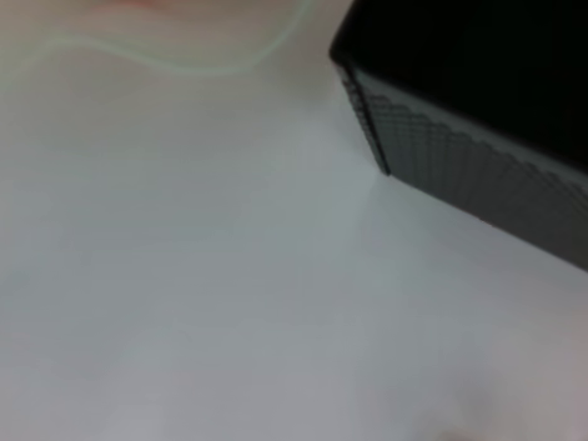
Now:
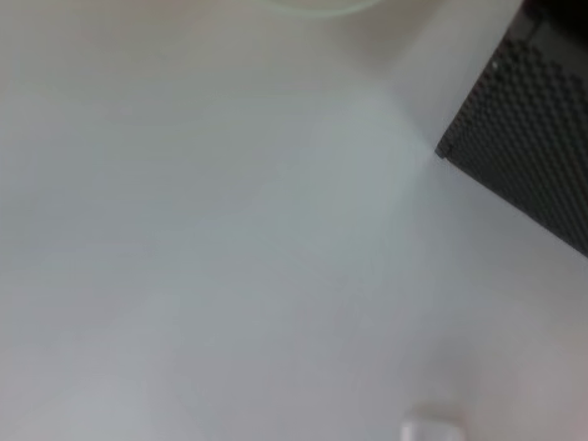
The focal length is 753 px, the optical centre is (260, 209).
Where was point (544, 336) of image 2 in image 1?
[514, 333]
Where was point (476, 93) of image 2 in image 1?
[361, 123]
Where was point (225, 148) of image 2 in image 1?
[185, 199]
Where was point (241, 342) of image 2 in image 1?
[226, 382]
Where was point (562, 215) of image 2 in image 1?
[497, 216]
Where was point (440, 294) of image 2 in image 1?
[406, 307]
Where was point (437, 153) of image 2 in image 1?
[381, 170]
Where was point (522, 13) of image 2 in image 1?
[333, 61]
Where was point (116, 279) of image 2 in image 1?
[103, 339]
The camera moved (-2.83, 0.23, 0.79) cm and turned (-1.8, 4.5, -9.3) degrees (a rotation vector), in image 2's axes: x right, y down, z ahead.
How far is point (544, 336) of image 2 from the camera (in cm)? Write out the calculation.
In image 1: (514, 333)
Lens distortion: small
With the camera's turn undone = (514, 333) rotated by (1.8, -4.5, 9.3) degrees = (428, 340)
Parallax in x = 428 - 544 = -116 px
Pixels from centre = 428 - 260 = 168 px
Depth = (focal length × move right - pixels from centre × move ahead) / parallax = (753 × (-2.83) - 168 × 0.79) / (-116) = (-2130.99 - 132.72) / (-116) = -2263.71 / (-116) = 19.5 cm
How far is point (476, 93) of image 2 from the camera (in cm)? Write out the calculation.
In image 1: (361, 123)
Lens distortion: small
With the camera's turn undone = (361, 123) rotated by (1.8, -4.5, 9.3) degrees = (316, 112)
Parallax in x = 316 - 476 = -160 px
Pixels from centre = 316 - 260 = 56 px
Depth = (focal length × move right - pixels from centre × move ahead) / parallax = (753 × (-2.83) - 56 × 0.79) / (-160) = (-2130.99 - 44.24) / (-160) = -2175.23 / (-160) = 13.6 cm
